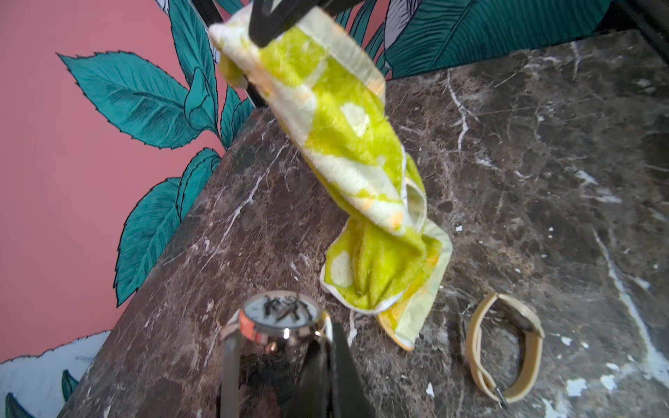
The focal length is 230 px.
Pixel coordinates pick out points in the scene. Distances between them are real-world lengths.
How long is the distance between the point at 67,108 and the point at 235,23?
0.40m

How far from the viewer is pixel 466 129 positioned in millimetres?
338

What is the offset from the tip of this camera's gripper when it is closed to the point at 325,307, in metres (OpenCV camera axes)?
(-0.004, 0.061, 0.172)

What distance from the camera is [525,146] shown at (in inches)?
11.41

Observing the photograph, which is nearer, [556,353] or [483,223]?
[556,353]

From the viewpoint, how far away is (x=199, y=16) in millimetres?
534

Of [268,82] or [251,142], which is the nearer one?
[268,82]

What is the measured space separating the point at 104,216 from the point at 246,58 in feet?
1.40

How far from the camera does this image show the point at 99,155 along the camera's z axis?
1.262 ft

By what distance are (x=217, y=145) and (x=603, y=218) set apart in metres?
0.66

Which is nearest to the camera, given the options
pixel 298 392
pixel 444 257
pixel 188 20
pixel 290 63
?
pixel 298 392

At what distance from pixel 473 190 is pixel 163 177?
0.54 meters

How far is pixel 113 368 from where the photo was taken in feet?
1.06

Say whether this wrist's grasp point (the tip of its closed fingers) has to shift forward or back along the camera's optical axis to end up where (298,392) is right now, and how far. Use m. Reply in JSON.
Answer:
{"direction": "back", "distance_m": 0.032}

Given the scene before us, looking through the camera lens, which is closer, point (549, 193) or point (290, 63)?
point (290, 63)

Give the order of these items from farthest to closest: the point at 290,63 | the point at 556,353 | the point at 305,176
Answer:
the point at 305,176 > the point at 556,353 > the point at 290,63

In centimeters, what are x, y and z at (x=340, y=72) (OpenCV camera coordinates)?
(0.7, -7.2, 13.9)

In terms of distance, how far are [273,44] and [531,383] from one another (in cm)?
27.6

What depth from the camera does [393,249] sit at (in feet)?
0.78

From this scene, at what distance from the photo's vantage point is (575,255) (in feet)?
0.70

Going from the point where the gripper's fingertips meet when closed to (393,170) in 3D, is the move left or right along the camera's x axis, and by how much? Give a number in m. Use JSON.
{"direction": "right", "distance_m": 0.050}

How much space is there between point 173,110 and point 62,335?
39.8 centimetres

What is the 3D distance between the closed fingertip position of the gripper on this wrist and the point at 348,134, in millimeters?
109

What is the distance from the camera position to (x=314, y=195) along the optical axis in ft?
1.23

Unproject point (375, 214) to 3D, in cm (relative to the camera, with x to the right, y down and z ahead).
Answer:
(3.6, 0.9, 17.8)

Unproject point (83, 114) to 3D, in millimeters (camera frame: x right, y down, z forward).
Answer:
(-386, -129, 368)

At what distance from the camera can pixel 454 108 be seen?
37.0cm
